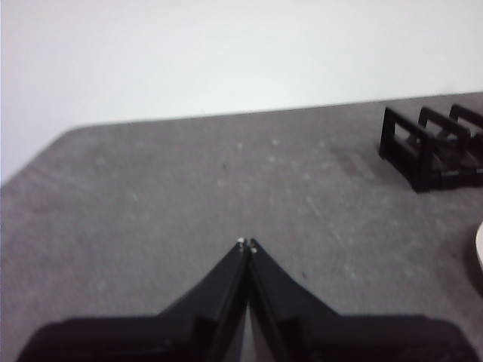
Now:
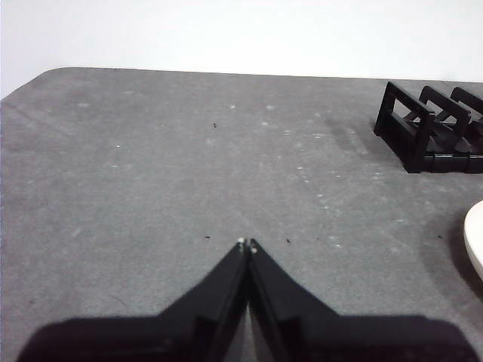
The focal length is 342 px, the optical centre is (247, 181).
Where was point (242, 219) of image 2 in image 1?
hidden
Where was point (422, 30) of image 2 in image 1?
[415, 51]
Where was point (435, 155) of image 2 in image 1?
[441, 173]
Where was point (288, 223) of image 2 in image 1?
[302, 257]
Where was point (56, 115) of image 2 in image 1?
[76, 173]
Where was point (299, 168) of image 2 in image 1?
[309, 200]
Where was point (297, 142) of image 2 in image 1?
[304, 174]
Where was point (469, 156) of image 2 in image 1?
[475, 170]
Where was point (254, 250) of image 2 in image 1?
on the gripper
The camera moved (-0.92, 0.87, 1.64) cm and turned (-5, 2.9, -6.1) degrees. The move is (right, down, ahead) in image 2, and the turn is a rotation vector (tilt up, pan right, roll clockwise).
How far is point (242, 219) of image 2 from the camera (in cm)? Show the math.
Match in image 1: hidden, so can't triangulate
Depth ≈ 32.8 cm
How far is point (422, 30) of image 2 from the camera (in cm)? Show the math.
Match in image 1: (415, 51)
Lens distortion: small
Without the rotation = (415, 51) rotated by (5, -2.9, 6.1) degrees = (414, 38)
Parallax in x = 414 − 422 = -8 px, too small to triangulate
Depth ≈ 71.8 cm
